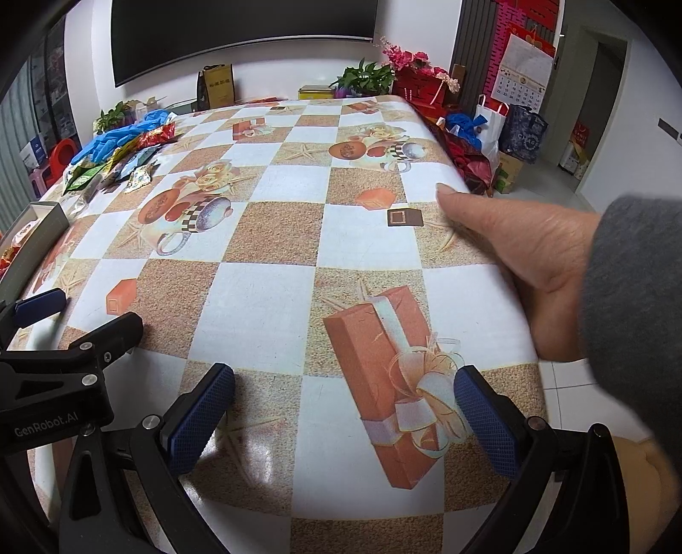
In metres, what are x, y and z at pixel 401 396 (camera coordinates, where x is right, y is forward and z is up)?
(0.025, 0.108, -0.048)

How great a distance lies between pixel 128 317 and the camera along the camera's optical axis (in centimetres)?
10.3

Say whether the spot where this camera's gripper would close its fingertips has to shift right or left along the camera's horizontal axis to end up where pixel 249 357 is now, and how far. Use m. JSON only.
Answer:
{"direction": "left", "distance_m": 0.047}

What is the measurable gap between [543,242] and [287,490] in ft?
0.53

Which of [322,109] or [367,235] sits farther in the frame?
[322,109]

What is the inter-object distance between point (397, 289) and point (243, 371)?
0.09 metres

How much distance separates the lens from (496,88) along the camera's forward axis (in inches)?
39.23

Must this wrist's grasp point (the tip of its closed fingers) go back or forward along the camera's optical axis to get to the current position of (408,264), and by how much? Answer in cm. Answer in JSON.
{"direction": "forward", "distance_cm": 2.8}

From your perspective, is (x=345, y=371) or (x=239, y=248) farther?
(x=239, y=248)

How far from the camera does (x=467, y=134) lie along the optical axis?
3.443 feet

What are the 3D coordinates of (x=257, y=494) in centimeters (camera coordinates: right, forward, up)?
(-3.6, 7.7, -8.3)

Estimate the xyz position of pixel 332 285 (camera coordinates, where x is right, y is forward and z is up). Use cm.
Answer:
(-0.7, 14.5, 0.2)

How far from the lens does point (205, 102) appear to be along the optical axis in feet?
3.44

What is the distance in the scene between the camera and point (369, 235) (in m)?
0.17

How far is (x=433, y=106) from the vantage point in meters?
1.09

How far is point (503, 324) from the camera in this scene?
13.1 centimetres

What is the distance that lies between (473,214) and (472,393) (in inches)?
4.26

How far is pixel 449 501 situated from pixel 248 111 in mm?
550

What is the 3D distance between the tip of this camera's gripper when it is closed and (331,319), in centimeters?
2.3

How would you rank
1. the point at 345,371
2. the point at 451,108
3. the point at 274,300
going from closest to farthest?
the point at 345,371
the point at 274,300
the point at 451,108

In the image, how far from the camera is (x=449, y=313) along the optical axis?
0.445 ft

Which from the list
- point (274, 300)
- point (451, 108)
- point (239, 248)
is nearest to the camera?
point (274, 300)

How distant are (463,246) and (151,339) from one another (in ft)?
0.68

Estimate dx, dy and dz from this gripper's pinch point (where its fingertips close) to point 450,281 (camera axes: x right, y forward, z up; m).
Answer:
(0.062, 0.020, 0.041)

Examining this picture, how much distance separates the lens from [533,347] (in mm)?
124

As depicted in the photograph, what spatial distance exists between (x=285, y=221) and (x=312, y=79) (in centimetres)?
156.3

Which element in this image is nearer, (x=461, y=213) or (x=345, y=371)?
(x=345, y=371)
